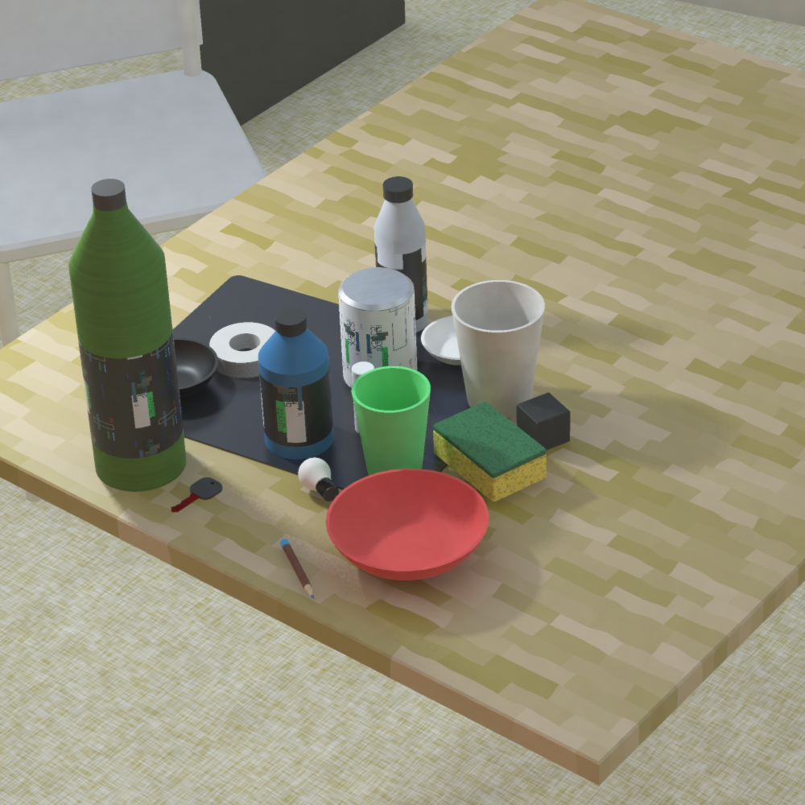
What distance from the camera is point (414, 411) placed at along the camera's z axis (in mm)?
2375

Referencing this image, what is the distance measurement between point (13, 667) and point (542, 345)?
127.8 cm

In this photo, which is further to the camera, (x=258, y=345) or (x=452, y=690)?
(x=258, y=345)

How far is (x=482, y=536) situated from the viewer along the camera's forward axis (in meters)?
2.309

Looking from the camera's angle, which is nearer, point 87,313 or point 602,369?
point 87,313

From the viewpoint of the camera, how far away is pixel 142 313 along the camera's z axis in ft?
7.645

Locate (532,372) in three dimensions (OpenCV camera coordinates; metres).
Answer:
(0.126, -0.029, 2.497)

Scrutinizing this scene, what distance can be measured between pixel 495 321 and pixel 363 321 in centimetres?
13.4

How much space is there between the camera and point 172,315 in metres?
2.682

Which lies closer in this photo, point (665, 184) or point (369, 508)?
point (369, 508)

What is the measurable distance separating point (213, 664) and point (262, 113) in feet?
5.058

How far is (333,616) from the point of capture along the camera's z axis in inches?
90.06

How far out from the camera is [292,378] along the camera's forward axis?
241.4 cm

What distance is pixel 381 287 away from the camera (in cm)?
250.7

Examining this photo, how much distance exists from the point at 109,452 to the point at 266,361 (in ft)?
0.561

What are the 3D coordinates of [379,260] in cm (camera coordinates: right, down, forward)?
(-2.3, -14.3, 259.3)

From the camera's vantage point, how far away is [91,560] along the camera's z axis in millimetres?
3787

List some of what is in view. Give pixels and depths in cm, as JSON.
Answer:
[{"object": "pencil", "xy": [296, 566], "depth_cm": 233.4}, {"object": "sponge", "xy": [489, 451], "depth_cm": 241.3}]
